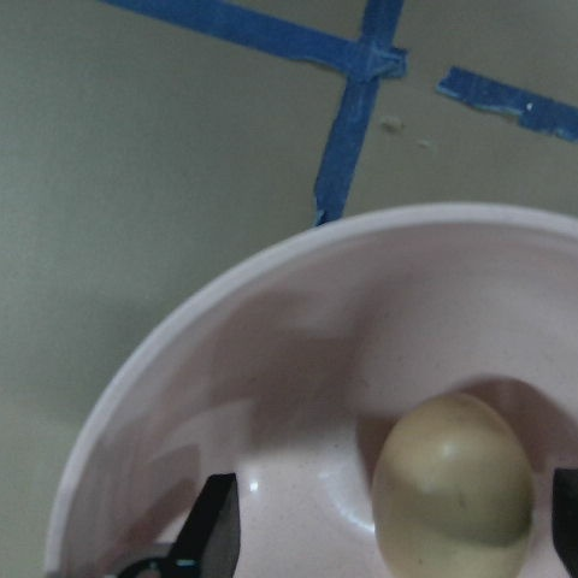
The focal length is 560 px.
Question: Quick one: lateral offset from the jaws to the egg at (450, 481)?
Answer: From here, 12 mm right.

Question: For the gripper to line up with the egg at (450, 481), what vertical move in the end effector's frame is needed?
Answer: 14 mm up in the tool frame.

